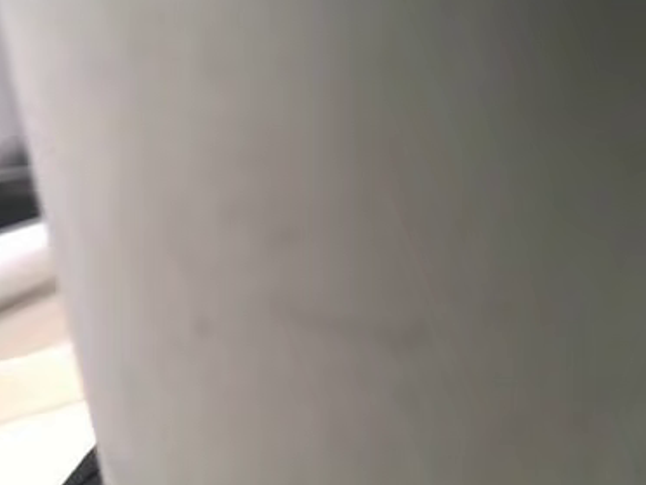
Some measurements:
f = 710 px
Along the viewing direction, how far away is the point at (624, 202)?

4.5 cm

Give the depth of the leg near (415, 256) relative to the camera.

4.6 cm

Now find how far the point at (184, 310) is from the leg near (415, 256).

1.7 cm

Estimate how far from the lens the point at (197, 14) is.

4.2 cm

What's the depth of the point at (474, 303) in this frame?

4.7 cm

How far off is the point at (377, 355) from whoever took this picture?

4.8 cm

